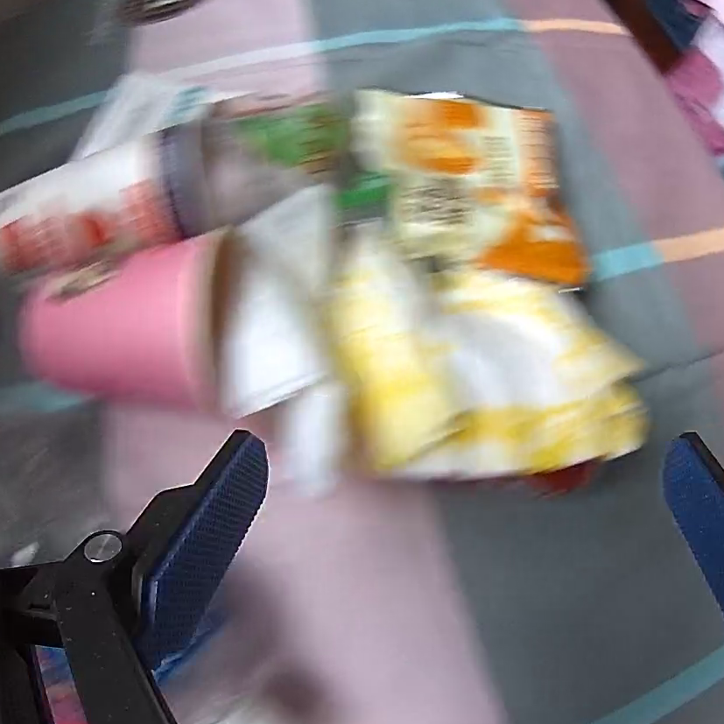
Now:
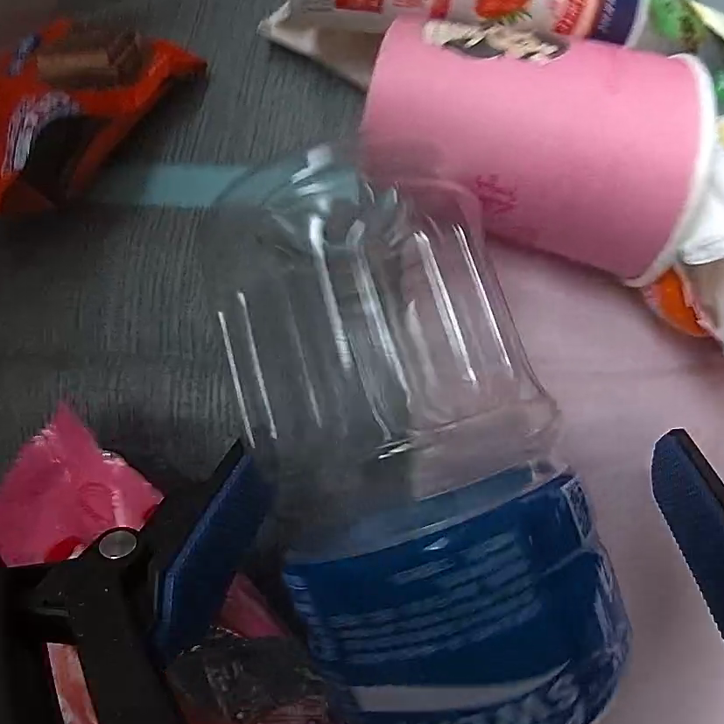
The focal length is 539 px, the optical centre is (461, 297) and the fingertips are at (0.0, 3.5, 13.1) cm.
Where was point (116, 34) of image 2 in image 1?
out of view
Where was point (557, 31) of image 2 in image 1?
[140, 243]
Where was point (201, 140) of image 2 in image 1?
out of view
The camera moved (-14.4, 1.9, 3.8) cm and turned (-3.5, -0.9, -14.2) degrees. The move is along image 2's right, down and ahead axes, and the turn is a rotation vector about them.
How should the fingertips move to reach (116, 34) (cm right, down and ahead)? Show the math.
Same point in image 1: out of view, so can't triangulate
Estimated depth ~ 13.8 cm
Right of the camera ~ -11.6 cm
Down from the camera ~ -8.8 cm
Offset = (right, down, depth) - fingertips = (-11.6, -8.8, 13.8) - (0.0, 3.5, 13.1) = (-11.6, -12.3, 0.7) cm
Between the fingers? no
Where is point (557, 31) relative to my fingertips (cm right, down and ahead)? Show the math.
Same point in image 1: (140, 243)
Lens distortion: too large to triangulate
Estimated depth ~ 15.0 cm
Right of the camera ~ 3.0 cm
Down from the camera ~ -8.2 cm
Offset = (right, down, depth) - fingertips = (3.0, -8.2, 15.0) - (0.0, 3.5, 13.1) = (3.0, -11.7, 1.9) cm
Between the fingers? no
